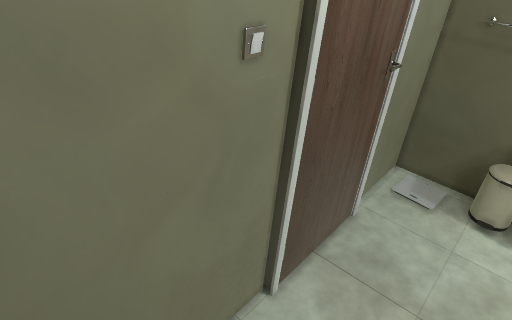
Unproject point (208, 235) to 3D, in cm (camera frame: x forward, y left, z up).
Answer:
(124.0, 16.1, -25.6)

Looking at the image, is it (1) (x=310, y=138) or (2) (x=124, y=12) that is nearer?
(2) (x=124, y=12)

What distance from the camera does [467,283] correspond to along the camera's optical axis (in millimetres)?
1969

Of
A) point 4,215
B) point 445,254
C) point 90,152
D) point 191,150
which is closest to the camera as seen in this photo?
point 4,215

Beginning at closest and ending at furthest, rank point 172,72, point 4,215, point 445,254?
1. point 4,215
2. point 172,72
3. point 445,254

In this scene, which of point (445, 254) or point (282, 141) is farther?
point (445, 254)

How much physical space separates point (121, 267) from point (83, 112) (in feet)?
1.510

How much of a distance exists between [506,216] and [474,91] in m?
0.826

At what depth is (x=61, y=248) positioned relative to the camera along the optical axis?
0.803m

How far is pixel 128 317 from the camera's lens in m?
1.084

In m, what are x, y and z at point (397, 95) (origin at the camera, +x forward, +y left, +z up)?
(2.251, -0.871, 0.397)

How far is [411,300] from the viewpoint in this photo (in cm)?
184.2

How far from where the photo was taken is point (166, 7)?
0.762 meters

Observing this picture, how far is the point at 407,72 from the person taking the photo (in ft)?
7.281

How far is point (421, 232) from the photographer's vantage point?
2292mm

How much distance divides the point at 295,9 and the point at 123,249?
2.769 ft

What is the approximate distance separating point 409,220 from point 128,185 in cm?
202.1

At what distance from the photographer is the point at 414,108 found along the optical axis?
2.706m

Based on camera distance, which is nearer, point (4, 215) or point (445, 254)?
point (4, 215)

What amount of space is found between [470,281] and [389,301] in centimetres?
52.4

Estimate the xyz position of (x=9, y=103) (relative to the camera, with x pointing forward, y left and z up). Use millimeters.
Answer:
(607, 409, 94)

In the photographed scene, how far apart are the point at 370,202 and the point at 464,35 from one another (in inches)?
48.45

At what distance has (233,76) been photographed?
101.1cm
